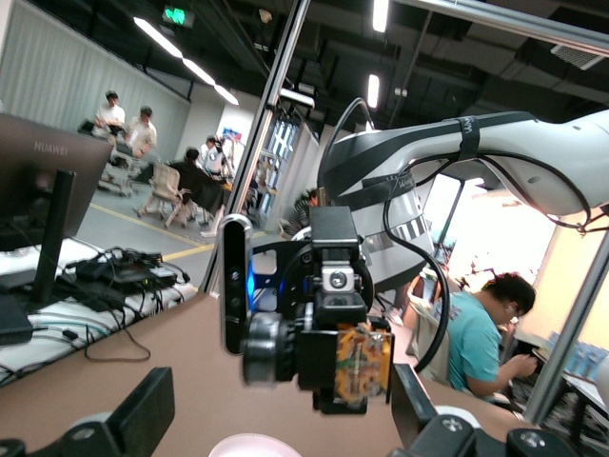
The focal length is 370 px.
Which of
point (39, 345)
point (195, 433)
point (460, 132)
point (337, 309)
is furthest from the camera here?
point (39, 345)

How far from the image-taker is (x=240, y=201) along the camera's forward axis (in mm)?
1301

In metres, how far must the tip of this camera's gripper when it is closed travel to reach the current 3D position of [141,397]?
0.062

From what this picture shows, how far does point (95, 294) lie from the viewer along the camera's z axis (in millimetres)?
1010

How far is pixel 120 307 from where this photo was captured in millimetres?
1015

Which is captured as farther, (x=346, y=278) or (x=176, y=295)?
(x=176, y=295)

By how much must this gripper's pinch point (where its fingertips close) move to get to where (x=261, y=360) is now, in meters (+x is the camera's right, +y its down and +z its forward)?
(-0.014, 0.005, 0.031)

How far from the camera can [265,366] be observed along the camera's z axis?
0.195 metres

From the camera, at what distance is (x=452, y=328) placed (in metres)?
1.655

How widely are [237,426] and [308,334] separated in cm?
64.3

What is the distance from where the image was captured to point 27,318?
2.628ft

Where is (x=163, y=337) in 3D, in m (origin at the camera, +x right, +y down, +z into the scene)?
(-0.378, 0.274, 0.961)

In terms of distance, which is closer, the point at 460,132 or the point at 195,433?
the point at 460,132

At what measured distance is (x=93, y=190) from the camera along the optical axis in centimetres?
115.8

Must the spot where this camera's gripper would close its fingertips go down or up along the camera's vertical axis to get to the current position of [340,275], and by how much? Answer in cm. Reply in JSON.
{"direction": "up", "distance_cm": 3.7}

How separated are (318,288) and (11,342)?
0.825 metres

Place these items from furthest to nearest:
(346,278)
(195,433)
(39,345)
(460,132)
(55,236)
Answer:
(55,236) > (39,345) > (195,433) > (460,132) > (346,278)

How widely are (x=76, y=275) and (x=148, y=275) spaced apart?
21.5 cm

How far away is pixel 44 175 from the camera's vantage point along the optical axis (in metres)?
0.907

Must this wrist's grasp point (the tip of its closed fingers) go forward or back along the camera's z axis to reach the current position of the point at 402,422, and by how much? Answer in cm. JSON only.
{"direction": "back", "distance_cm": 3.4}

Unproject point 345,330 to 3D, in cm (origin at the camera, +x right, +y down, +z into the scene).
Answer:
(2.0, 5.1, 19.2)

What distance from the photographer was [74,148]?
98.2 cm

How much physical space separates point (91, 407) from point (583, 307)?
1.322m

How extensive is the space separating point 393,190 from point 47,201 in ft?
3.095

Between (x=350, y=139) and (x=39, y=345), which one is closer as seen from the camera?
(x=350, y=139)

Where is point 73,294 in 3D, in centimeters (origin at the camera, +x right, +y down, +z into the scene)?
(-63.8, 16.9, 99.8)

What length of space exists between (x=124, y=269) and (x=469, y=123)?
1.117m
